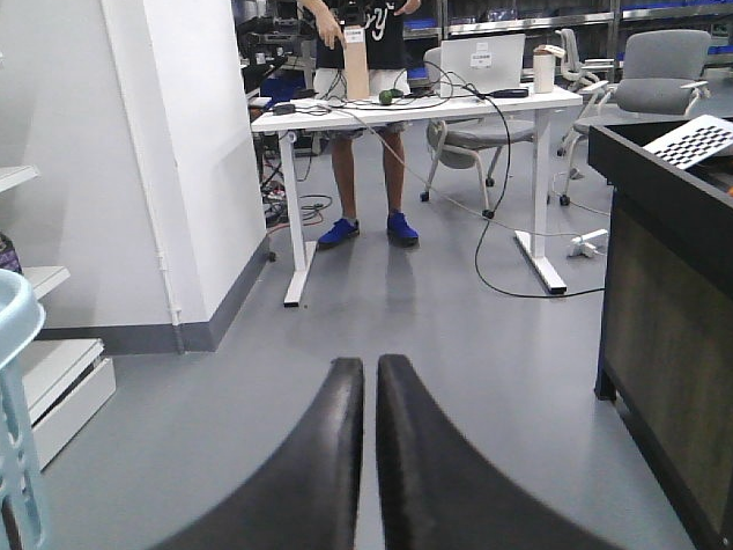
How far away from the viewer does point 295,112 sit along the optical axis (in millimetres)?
2210

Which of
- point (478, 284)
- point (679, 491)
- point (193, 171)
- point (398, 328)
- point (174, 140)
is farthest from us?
point (478, 284)

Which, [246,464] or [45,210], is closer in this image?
[246,464]

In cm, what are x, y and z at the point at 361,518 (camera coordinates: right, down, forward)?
(-1.2, 54.1, 130.0)

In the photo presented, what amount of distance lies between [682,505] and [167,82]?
5.696 ft

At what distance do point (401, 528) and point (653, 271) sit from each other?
4.291ft

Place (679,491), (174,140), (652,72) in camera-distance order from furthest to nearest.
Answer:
(652,72) → (174,140) → (679,491)

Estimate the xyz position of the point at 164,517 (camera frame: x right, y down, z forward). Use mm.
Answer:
(-467, 560, 1356)

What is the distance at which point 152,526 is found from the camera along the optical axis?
1.333 meters

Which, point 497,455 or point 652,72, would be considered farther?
point 652,72

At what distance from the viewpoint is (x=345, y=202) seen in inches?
115.94

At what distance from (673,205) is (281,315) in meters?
1.539

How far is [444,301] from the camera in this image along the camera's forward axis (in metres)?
2.256

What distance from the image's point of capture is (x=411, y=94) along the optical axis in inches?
92.30

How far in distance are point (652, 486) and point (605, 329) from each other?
0.408m

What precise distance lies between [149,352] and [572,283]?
1646 mm

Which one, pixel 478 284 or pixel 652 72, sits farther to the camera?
pixel 652 72

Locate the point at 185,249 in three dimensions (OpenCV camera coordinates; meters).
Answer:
(-0.601, -0.085, 1.903)

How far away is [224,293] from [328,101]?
91.3 cm

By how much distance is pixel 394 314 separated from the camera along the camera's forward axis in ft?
7.163

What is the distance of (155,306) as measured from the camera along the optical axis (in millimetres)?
1988

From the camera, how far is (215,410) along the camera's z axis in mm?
1714

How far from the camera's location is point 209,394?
179.1 centimetres
